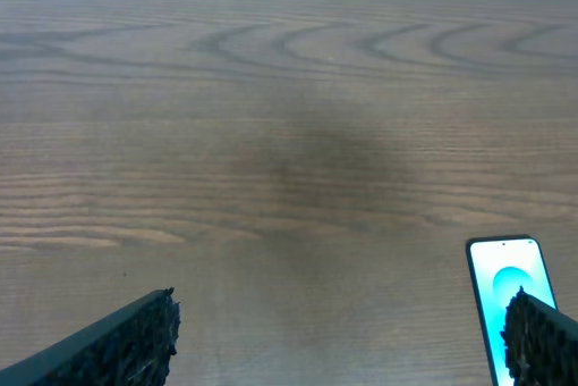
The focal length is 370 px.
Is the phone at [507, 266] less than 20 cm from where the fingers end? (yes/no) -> no
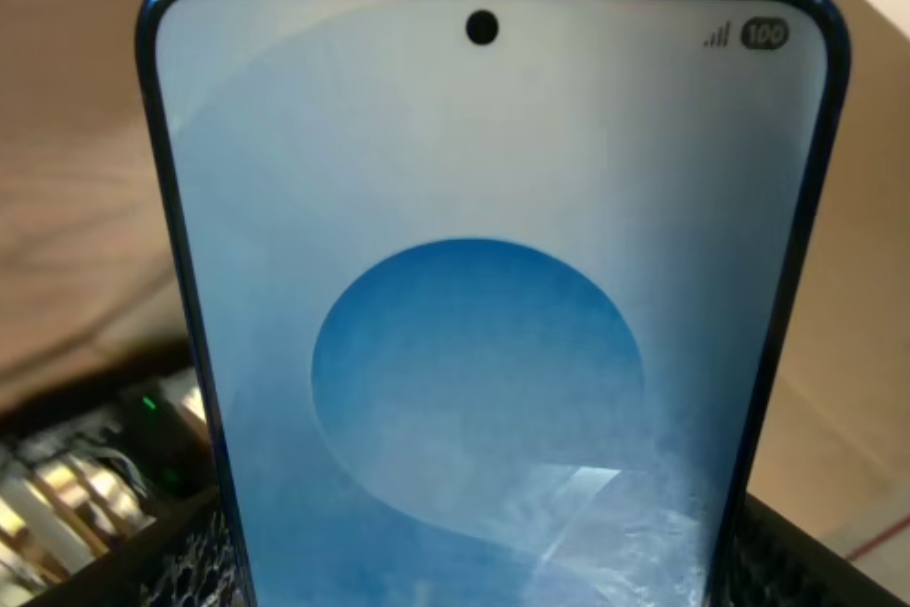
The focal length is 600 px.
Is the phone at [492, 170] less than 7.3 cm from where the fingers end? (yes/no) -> yes
